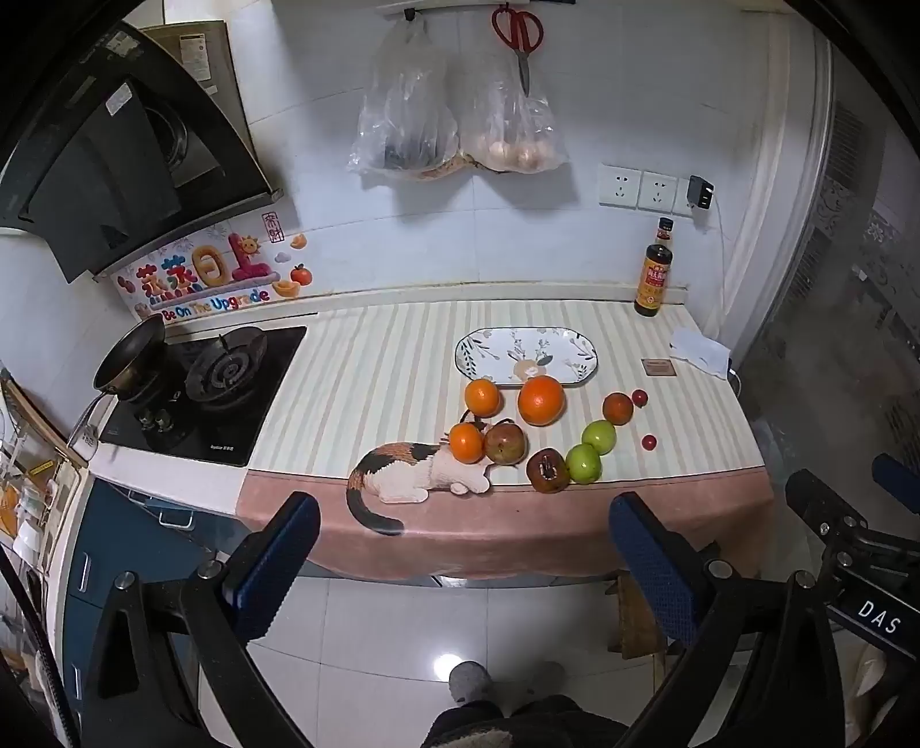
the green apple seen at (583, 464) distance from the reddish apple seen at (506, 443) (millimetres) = 120
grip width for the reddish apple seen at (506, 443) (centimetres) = 6.8
